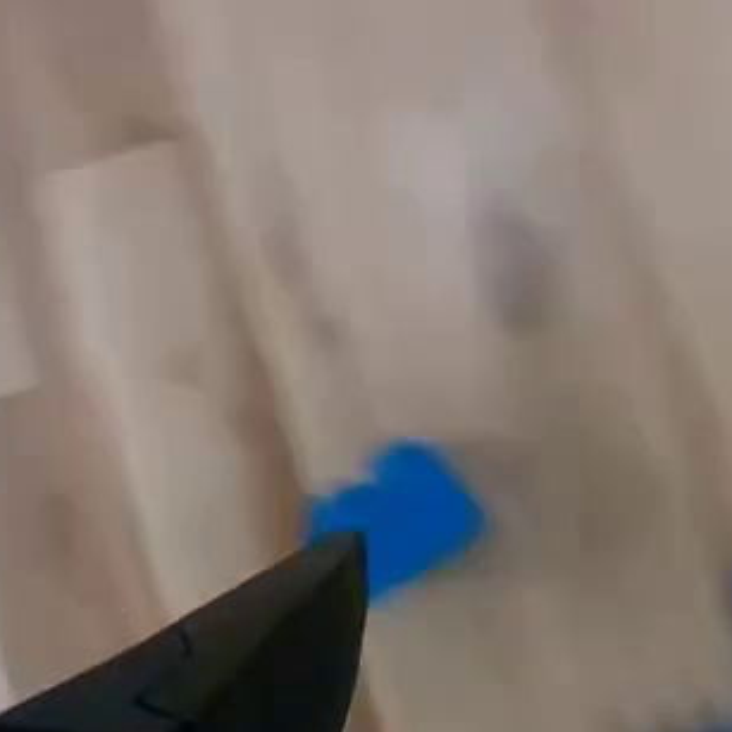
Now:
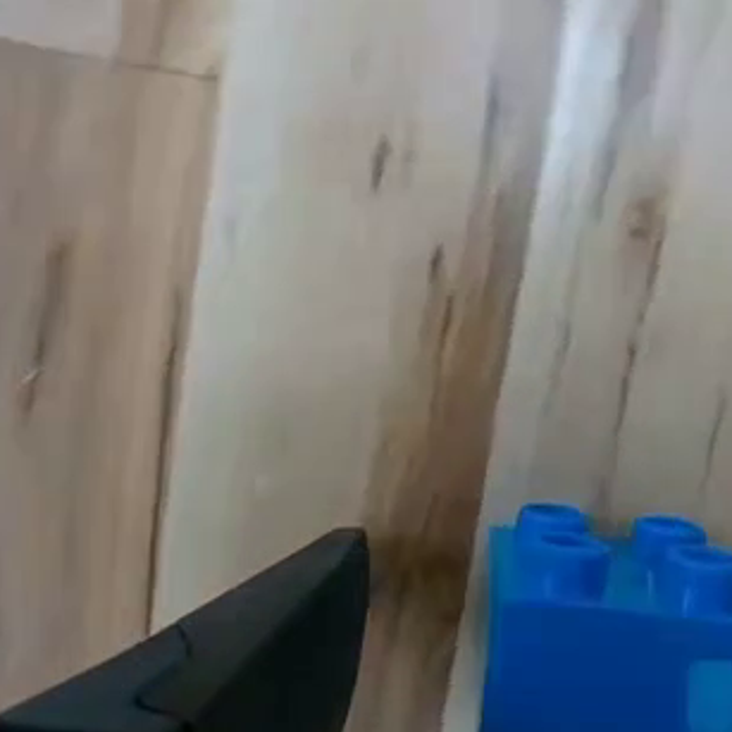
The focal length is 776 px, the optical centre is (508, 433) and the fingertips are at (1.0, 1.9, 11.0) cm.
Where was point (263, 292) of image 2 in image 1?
[162, 468]
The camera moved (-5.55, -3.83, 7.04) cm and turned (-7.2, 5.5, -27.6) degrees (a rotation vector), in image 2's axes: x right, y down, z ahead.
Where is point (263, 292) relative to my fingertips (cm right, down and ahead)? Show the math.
Same point in image 1: (162, 468)
Lens distortion: small
Without the rotation = (162, 468) rotated by (7.2, -5.5, 27.6) degrees = (114, 179)
Parallax in x = 114 − 263 = -149 px
Pixels from centre = 114 − 508 = -394 px
Depth = (focal length × move right − pixels from centre × move ahead) / parallax = (776 × (-5.55) − (-394) × 7.04) / (-149) = (-4306.8 − (-2773.76)) / (-149) = -1533.04 / (-149) = 10.3 cm
Right of the camera = (x − centre x) × depth / focal length = (263 − 508) × 10.3 / 776 = -3.3 cm
Down from the camera = (y − centre y) × depth / focal length = (292 − 433) × 10.3 / 776 = -1.9 cm
Offset = (right, down, depth) − fingertips = (-3.3, -1.9, 10.3) − (1.0, 1.9, 11.0) = (-4.3, -3.8, -0.7) cm
Between the fingers? no
